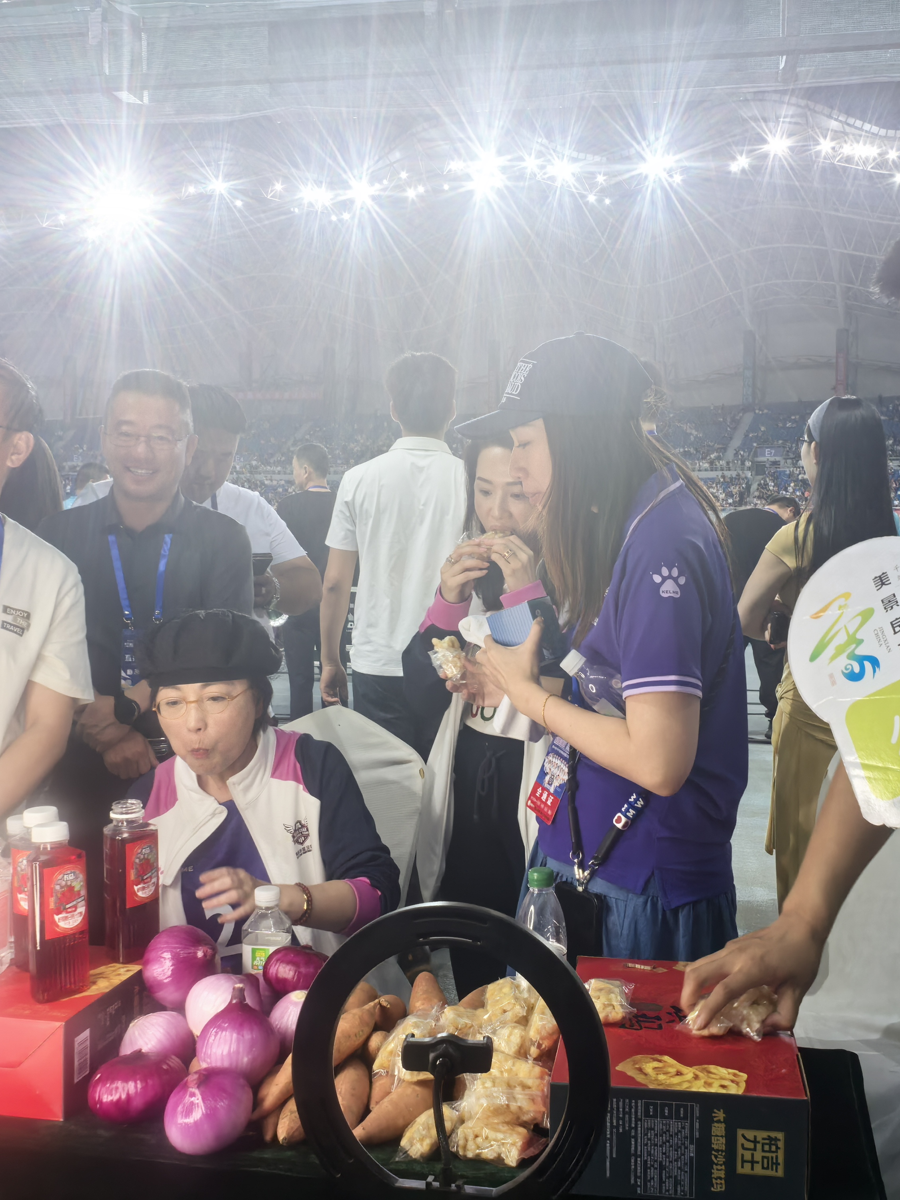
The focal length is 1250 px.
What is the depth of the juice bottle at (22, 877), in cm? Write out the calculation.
Endpoints: (45, 804), (13, 964)
Real size ≈ 18.8 cm
Apparent size = √((45 − 13)² + (964 − 804)²) = 163 px
Depth = focal length × real size ÷ apparent size = 1250 × 18.8 ÷ 163 = 144.2 cm
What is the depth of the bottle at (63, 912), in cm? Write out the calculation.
Endpoints: (56, 821), (60, 998)
Real size ≈ 19.4 cm
Apparent size = √((60 − 56)² + (998 − 821)²) = 177 px
Depth = focal length × real size ÷ apparent size = 1250 × 19.4 ÷ 177 = 137.0 cm
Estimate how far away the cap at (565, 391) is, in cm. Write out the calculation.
Endpoints: (456, 426), (641, 403)
Real size ≈ 25.7 cm
Apparent size = √((641 − 456)² + (426 − 403)²) = 186 px
Depth = focal length × real size ÷ apparent size = 1250 × 25.7 ÷ 186 = 172.7 cm
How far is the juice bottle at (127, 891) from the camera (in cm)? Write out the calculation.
Endpoints: (132, 798), (131, 962)
Real size ≈ 19.4 cm
Apparent size = √((132 − 131)² + (962 − 798)²) = 164 px
Depth = focal length × real size ÷ apparent size = 1250 × 19.4 ÷ 164 = 147.9 cm
